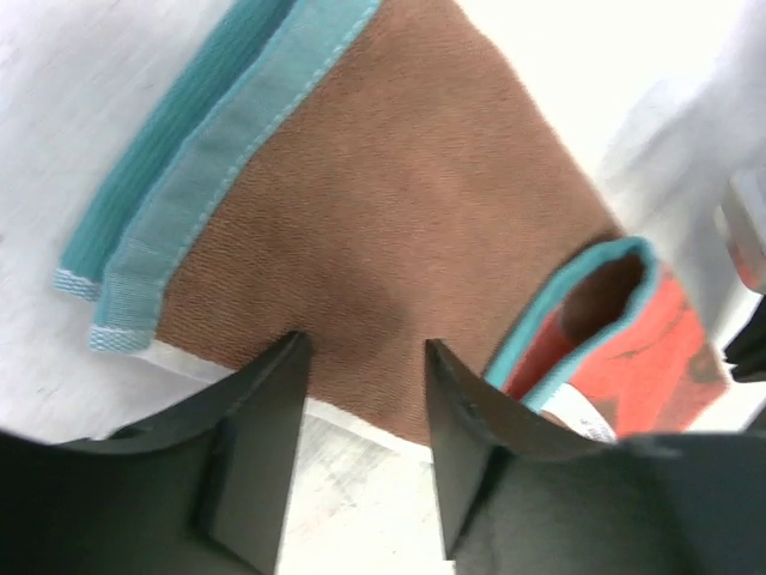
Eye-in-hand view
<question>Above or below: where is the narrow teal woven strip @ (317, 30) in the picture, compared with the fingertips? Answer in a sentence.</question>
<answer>The narrow teal woven strip @ (317, 30) appears above the fingertips in the picture.</answer>
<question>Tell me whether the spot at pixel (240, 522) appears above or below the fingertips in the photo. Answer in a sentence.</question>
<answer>The spot at pixel (240, 522) appears below the fingertips in the photo.</answer>
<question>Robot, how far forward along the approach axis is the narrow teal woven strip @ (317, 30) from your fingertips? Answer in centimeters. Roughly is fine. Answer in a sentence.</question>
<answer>The forward offset of the narrow teal woven strip @ (317, 30) from the gripper's fingertips along the gripper's pointing direction is 5 cm.</answer>
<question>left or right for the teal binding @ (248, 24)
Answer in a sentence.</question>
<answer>Relative to my fingers, the teal binding @ (248, 24) is on my left.</answer>
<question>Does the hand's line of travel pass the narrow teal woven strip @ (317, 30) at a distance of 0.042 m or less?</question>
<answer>no</answer>
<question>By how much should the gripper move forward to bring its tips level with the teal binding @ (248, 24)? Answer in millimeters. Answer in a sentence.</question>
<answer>The along-axis distance from the fingertips to the teal binding @ (248, 24) works out to 42 mm.</answer>
